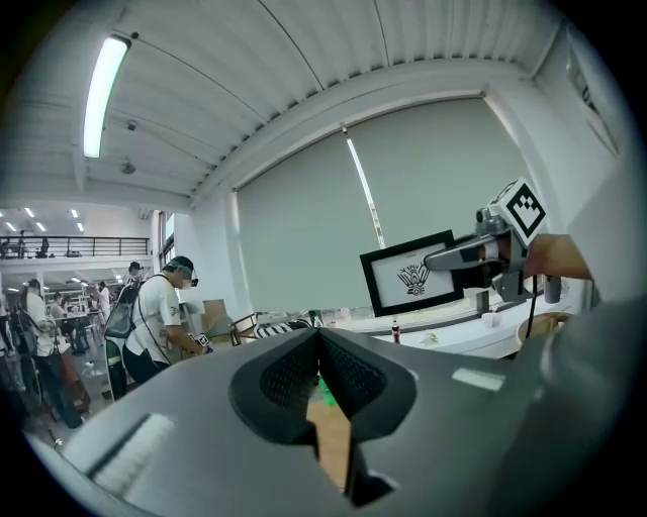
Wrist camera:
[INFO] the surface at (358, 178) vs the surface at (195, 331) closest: The surface at (358, 178)
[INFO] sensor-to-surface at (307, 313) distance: 5.5 ft
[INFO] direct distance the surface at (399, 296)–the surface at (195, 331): 10.7 ft
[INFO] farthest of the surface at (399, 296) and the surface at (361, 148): The surface at (361, 148)
